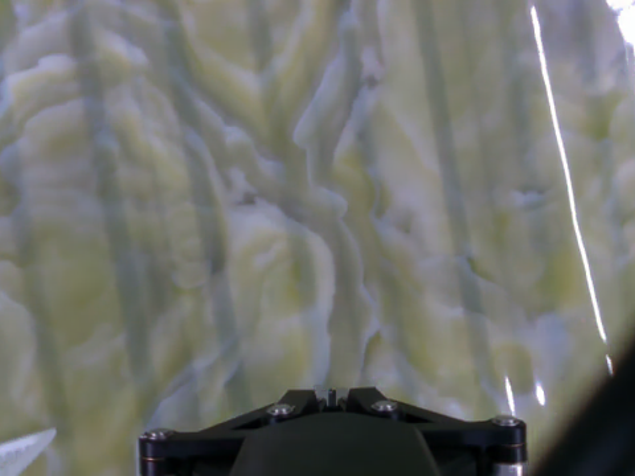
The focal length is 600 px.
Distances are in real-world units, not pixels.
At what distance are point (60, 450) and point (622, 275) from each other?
28.5 centimetres

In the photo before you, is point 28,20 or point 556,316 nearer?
point 28,20

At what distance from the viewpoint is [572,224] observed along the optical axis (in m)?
0.30

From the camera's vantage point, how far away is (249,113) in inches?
11.17

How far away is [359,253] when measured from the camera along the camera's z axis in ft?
0.95

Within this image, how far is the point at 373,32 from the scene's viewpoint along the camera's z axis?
28.7 cm

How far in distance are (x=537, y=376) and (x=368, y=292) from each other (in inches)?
3.79

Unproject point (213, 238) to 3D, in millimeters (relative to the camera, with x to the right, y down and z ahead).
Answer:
(-49, 0, 284)

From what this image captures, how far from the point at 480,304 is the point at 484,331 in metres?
0.01

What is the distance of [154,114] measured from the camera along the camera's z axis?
0.920ft

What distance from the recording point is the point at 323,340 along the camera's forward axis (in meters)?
0.29

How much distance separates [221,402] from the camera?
0.937 feet

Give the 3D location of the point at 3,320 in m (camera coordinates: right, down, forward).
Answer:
(-0.142, 0.038, 0.276)

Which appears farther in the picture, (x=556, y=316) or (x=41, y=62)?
(x=556, y=316)

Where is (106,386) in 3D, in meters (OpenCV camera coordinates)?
(-0.098, 0.069, 0.281)

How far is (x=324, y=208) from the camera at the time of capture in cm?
28.7

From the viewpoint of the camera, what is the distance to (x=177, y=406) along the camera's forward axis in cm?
28.4

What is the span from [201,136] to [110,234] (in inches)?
2.43

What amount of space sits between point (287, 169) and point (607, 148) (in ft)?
0.53

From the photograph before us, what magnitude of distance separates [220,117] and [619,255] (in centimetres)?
21.0
